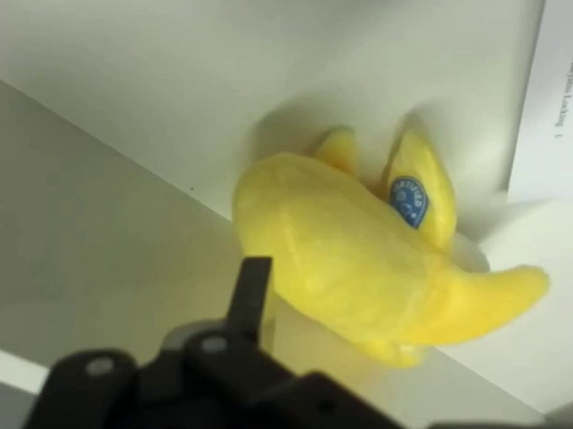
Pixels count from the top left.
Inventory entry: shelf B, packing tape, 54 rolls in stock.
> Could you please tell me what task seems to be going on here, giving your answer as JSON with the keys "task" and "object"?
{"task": "possibly reaching for or picking up an object with a gripper", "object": "yellow plush toy"}
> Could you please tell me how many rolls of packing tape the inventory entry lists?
The entry lists 54 rolls of packing tape.
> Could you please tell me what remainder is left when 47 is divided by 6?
The remainder is 5.
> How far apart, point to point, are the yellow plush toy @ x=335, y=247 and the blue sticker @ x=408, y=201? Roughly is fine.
4 centimeters
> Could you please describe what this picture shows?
A yellow plush toy with a round blue emblem lies on a pale surface, with part of a black gripper in the foreground and the edge of a printed white sheet at the right.
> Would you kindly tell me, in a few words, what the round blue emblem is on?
On the yellow plush toy
